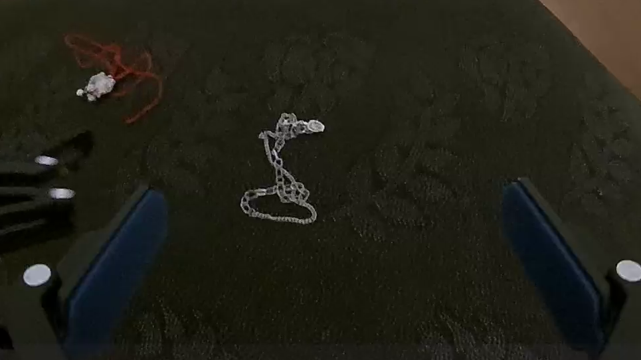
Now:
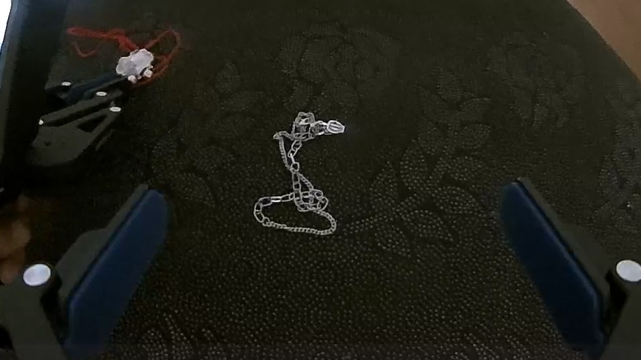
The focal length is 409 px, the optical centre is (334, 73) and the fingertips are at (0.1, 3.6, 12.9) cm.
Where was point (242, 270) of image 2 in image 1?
[228, 253]
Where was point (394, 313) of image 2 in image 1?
[370, 291]
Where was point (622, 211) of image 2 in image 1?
[591, 196]
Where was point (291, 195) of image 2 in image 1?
[275, 188]
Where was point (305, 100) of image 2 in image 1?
[286, 100]
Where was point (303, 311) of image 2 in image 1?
[284, 290]
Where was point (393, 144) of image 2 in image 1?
[368, 138]
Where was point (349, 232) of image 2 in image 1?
[327, 220]
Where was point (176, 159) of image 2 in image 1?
[168, 156]
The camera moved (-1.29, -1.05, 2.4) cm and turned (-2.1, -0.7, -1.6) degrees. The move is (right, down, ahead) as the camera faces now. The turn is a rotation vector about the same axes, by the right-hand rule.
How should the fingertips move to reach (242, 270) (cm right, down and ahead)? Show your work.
Same point in image 1: (228, 253)
Lens distortion: noticeable, but triangulation still works here
With the camera's turn undone = (228, 253) rotated by (2.1, 0.7, 1.6) degrees = (230, 232)
Parallax in y = 232 - 270 = -38 px
Pixels from centre = 232 - 73 = 159 px
Depth = (focal length × move down - pixels from centre × move ahead) / parallax = (409 × (-1.05) - 159 × 2.4) / (-38) = (-429.45 - 381.6) / (-38) = -811.05 / (-38) = 21.3 cm
Right of the camera ≈ -5.4 cm
Down from the camera ≈ 11.4 cm
From the fingertips = (right, down, depth) - fingertips = (-5.4, 11.4, 21.3) - (0.1, 3.6, 12.9) = (-5.5, 7.8, 8.4) cm
Between the fingers? no
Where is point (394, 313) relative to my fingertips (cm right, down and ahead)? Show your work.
Same point in image 1: (370, 291)
Lens distortion: too large to triangulate
Estimated depth ≈ 19.1 cm
Right of the camera ≈ 3.2 cm
Down from the camera ≈ 12.9 cm
From the fingertips = (right, down, depth) - fingertips = (3.2, 12.9, 19.1) - (0.1, 3.6, 12.9) = (3.1, 9.3, 6.2) cm
Between the fingers? no
